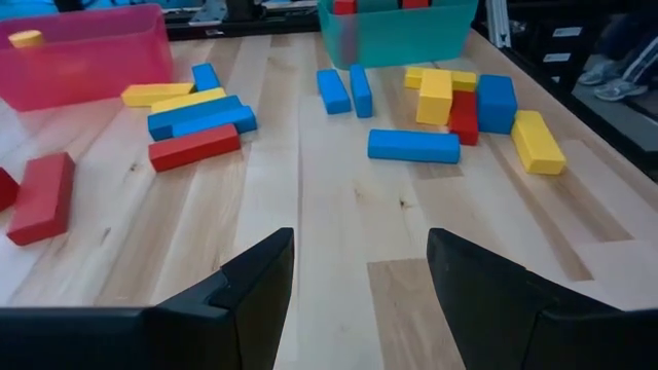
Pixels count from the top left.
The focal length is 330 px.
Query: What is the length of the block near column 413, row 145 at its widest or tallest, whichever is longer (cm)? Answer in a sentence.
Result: The real-world length of the block near column 413, row 145 comes to approximately 7.5 cm.
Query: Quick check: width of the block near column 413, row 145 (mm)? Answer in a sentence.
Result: A gripper closing on the block near column 413, row 145 needs an opening of about 25 mm.
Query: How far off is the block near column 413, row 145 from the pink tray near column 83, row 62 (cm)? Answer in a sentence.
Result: The pink tray near column 83, row 62 and the block near column 413, row 145 sit about 36.0 cm from each other.
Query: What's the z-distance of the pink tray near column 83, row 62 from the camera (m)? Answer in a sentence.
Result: The estimated depth of the pink tray near column 83, row 62 from the camera is 0.356 m.
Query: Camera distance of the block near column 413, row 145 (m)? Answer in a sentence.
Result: The distance between the lens and the block near column 413, row 145 is 0.276 m.
